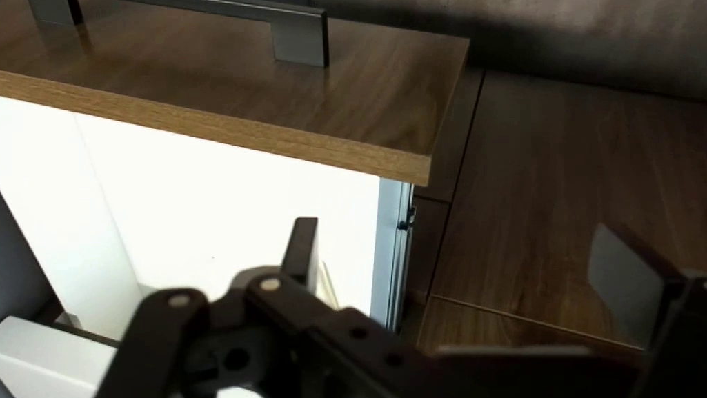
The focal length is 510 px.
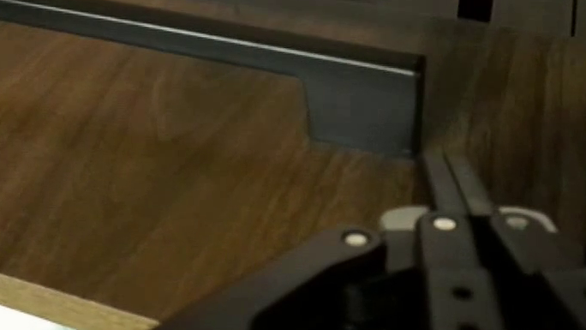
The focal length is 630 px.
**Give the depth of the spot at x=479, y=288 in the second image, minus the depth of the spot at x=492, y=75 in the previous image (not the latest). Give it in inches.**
-32.0 inches

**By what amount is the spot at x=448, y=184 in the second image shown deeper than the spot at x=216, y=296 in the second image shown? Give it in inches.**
approx. 1.6 inches

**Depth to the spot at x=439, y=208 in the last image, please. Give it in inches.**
approx. 5.4 inches

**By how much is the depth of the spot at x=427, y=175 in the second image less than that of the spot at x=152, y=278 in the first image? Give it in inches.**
16.1 inches

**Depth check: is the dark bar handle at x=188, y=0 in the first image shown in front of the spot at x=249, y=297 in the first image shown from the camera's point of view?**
nope

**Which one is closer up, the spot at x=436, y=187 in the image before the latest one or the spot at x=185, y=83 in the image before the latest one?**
the spot at x=185, y=83 in the image before the latest one

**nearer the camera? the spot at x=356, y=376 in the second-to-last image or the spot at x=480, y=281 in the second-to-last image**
the spot at x=356, y=376 in the second-to-last image

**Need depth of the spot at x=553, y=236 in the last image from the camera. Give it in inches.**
approx. 4.9 inches

